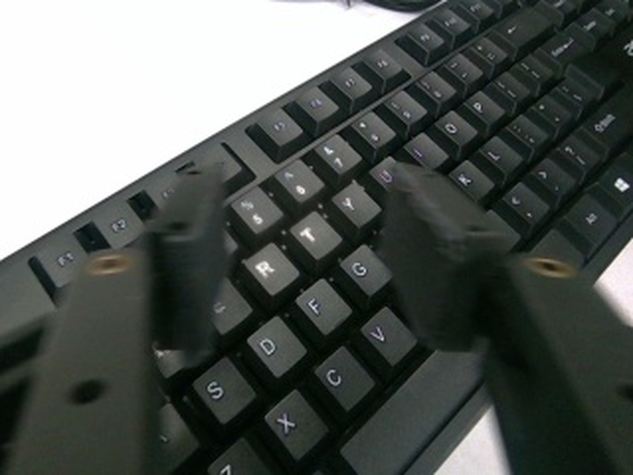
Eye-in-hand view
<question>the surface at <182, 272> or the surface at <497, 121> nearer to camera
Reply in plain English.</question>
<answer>Of the surface at <182, 272> and the surface at <497, 121>, the one in front from the camera's view is the surface at <182, 272>.</answer>
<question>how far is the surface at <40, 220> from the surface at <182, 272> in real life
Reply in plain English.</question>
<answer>The actual distance between the surface at <182, 272> and the surface at <40, 220> is close to 9.9 cm.</answer>
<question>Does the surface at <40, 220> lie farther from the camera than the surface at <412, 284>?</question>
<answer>Yes</answer>
